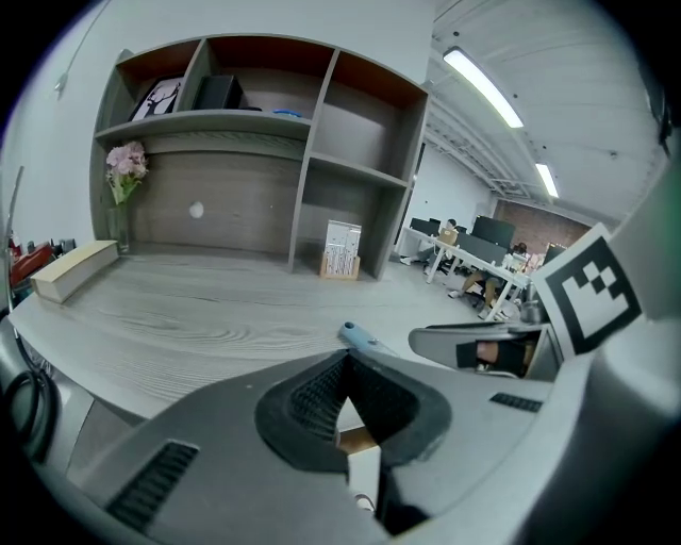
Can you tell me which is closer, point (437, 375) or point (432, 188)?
point (437, 375)

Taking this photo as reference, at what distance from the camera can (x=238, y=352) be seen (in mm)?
166

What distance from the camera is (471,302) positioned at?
2.29 meters

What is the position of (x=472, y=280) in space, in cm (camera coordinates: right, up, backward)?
(212.0, -12.1, -222.6)

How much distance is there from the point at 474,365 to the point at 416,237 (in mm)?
3510

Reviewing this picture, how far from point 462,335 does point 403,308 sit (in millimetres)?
260

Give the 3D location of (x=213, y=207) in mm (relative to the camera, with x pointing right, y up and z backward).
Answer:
(-364, 186, -365)

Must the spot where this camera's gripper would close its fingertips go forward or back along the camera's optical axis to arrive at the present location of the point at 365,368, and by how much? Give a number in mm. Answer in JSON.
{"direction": "back", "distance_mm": 26}

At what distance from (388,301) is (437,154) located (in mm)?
4048

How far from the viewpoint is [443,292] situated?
245.4 cm

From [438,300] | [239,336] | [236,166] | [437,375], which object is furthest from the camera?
[438,300]

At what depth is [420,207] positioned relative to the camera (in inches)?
125.82

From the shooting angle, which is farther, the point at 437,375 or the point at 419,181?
the point at 419,181

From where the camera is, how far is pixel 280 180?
38.8 centimetres

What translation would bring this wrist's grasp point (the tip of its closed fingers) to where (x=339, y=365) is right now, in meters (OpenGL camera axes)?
(-0.010, -0.004, 0.018)

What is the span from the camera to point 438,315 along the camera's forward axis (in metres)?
1.76

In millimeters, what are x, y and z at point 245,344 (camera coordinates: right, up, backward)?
(-125, -92, -180)

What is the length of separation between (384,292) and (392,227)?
0.17 metres

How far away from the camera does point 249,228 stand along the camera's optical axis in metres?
0.42

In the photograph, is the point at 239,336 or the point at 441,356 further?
the point at 239,336

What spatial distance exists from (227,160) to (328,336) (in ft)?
1.62

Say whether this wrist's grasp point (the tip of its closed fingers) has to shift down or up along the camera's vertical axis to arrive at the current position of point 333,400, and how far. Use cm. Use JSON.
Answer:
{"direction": "down", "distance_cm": 2.6}

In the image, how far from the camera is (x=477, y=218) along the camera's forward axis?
1867 mm

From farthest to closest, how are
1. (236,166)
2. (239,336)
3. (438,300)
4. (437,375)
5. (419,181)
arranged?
(419,181) → (438,300) → (236,166) → (239,336) → (437,375)

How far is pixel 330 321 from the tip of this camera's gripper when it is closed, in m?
0.16

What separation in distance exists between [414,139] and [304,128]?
0.901 ft

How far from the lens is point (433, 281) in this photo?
280.7 cm
